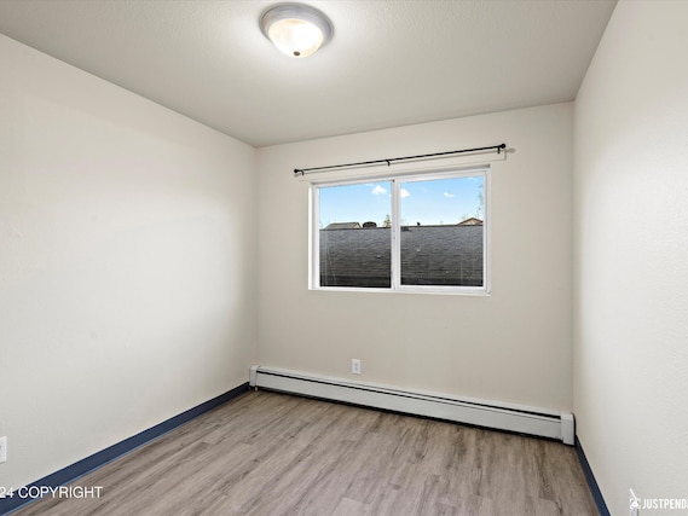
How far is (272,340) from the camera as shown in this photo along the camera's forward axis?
11.9 feet

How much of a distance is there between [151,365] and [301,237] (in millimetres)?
1664

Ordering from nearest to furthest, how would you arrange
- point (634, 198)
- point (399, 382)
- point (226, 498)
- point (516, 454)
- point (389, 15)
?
point (634, 198) < point (389, 15) < point (226, 498) < point (516, 454) < point (399, 382)

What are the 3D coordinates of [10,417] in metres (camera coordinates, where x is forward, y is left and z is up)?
(1.90, 1.75, -0.84)

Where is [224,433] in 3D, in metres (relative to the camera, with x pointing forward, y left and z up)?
(2.70, 0.91, -1.34)

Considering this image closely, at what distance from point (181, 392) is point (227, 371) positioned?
1.75 feet

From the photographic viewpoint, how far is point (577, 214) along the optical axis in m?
2.33

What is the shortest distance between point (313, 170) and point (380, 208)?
2.49 feet

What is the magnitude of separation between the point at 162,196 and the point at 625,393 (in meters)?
3.05

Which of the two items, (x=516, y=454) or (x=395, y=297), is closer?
(x=516, y=454)

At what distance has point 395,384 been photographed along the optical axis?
304 cm

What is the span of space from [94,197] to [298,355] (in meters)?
2.13

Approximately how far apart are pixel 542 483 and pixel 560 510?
0.22 m

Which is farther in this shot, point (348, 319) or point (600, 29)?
point (348, 319)

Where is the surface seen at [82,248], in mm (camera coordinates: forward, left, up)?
(2217, 1606, 60)

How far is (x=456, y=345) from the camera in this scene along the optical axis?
9.25ft

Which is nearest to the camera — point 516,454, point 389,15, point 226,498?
point 389,15

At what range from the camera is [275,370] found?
353cm

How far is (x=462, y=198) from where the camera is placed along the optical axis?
2956 mm

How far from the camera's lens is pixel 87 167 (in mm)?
2254

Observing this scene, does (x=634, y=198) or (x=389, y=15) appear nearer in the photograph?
(x=634, y=198)

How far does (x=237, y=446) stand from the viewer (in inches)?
98.5

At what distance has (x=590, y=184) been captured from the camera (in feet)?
6.45
